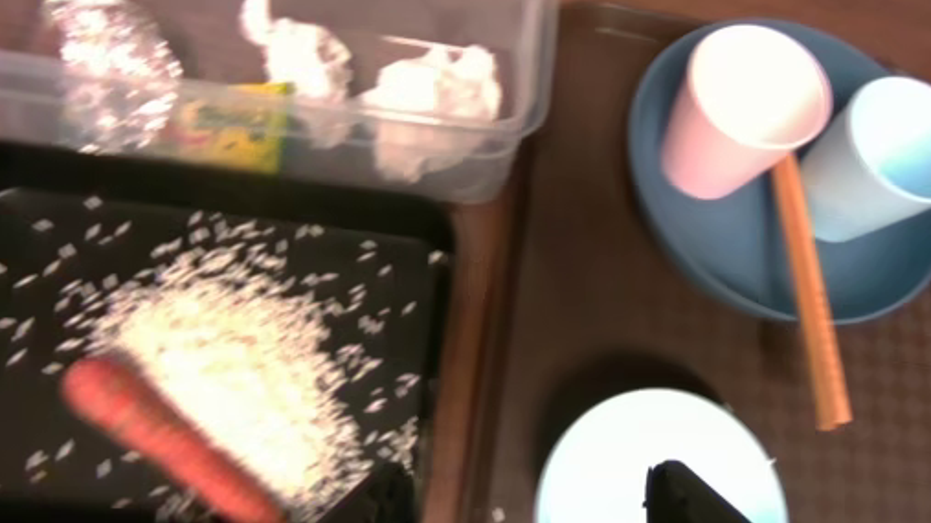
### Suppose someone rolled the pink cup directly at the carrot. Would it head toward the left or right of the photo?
left

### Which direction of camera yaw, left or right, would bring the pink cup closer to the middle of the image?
right

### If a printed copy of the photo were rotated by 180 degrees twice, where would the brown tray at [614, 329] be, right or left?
right

